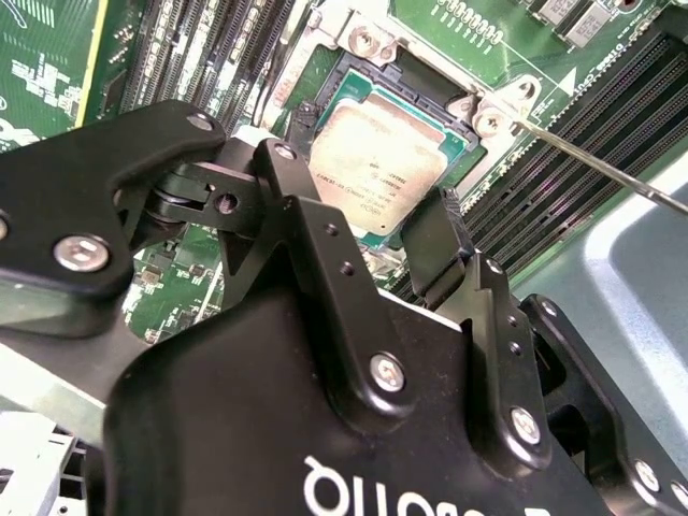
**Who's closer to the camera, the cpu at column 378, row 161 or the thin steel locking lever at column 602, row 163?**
The thin steel locking lever, by the look of it.

